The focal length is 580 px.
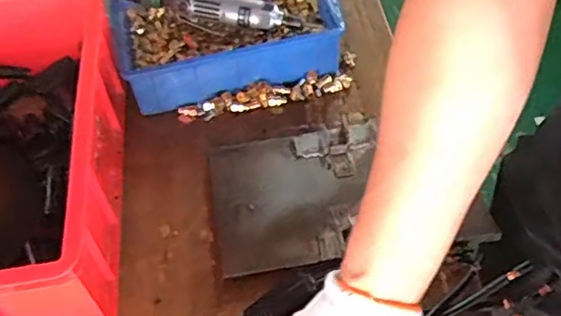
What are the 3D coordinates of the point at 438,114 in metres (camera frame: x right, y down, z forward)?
(0.103, -0.029, 0.381)

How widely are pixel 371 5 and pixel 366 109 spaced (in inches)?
8.72

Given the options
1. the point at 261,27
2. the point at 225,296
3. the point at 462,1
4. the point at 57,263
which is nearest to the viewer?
the point at 462,1

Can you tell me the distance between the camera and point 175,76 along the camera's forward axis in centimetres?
72.2

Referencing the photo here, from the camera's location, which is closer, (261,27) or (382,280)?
(382,280)

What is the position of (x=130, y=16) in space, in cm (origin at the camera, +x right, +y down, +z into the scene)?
(-21.1, -19.8, 80.9)

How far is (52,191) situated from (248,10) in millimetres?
325

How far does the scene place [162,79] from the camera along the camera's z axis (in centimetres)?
71.9

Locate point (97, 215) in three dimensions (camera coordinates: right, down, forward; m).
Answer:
(-0.183, 0.058, 0.583)

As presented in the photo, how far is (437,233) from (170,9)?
0.525 m

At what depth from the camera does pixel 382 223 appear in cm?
38.7

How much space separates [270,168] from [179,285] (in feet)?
0.551

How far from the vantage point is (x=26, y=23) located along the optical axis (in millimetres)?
736

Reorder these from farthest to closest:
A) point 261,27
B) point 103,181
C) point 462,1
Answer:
1. point 261,27
2. point 103,181
3. point 462,1

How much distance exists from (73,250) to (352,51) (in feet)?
1.599

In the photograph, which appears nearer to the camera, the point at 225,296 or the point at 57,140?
the point at 225,296

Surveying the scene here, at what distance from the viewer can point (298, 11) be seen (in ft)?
2.601

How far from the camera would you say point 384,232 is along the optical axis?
38.7 cm

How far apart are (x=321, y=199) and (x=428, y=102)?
0.965 feet

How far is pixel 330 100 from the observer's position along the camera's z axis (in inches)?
30.37

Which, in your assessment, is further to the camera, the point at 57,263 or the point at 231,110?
the point at 231,110

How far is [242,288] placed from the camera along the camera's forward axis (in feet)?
1.991

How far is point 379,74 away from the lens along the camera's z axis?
0.805 metres
